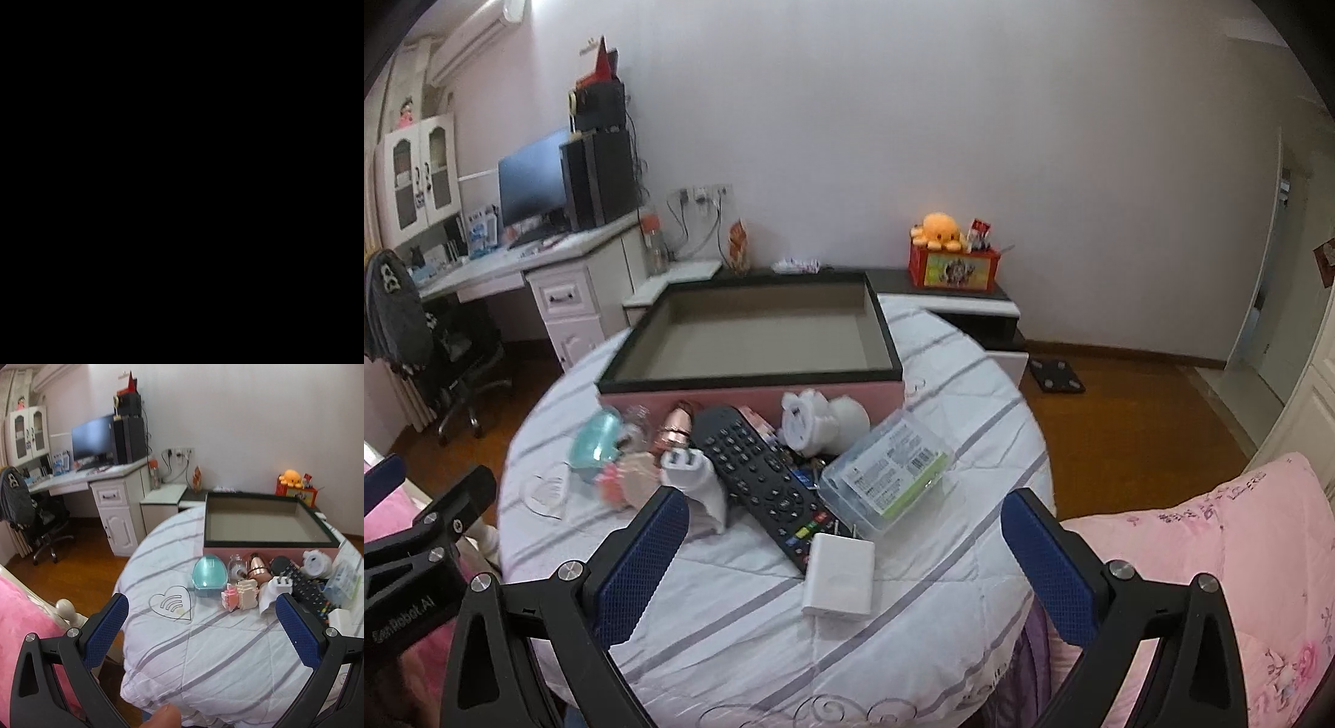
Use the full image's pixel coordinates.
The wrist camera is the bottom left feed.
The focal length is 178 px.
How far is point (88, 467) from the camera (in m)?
1.291
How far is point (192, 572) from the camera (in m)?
0.309
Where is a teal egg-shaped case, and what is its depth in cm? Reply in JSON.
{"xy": [209, 573], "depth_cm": 26.7}
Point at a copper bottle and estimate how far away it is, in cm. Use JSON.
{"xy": [258, 568], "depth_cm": 26.8}
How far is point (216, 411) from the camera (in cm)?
113.1
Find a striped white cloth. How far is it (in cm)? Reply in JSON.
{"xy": [204, 647], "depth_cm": 19.9}
